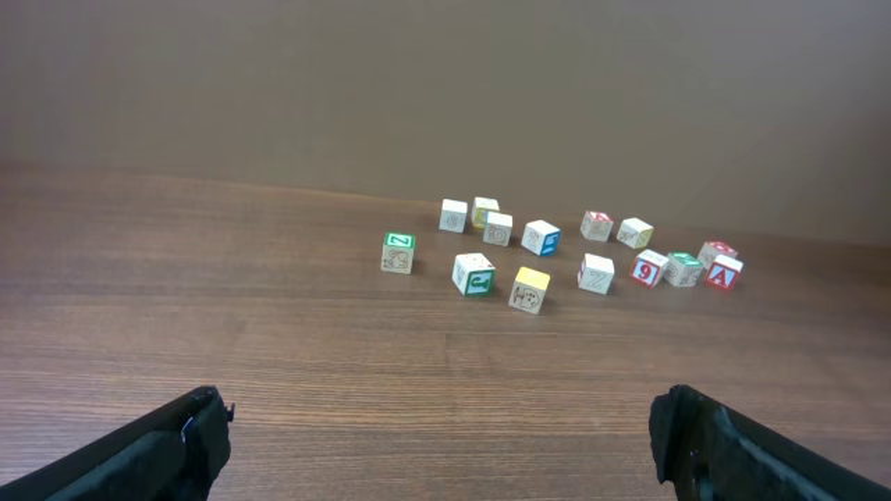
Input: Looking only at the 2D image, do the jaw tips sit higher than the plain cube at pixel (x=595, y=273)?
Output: no
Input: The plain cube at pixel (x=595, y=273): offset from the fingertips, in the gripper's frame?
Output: right 15.6 cm; down 15.8 cm; forward 34.6 cm
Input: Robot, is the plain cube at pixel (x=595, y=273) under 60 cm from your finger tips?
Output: yes
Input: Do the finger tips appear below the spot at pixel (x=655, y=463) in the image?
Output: no
